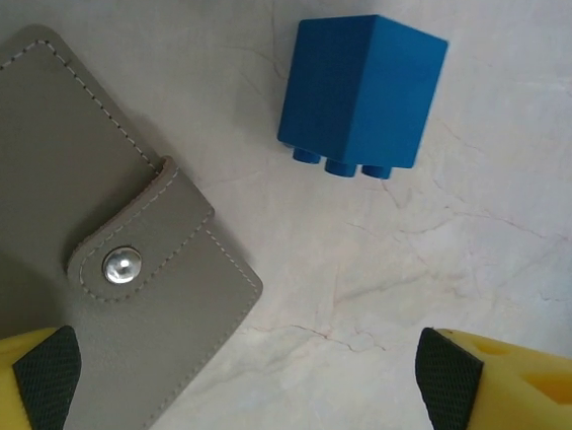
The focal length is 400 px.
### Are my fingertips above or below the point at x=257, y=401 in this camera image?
above

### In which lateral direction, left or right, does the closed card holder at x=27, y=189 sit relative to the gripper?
left

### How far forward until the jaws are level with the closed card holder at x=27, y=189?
1.3 cm

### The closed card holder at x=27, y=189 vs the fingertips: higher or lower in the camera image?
higher

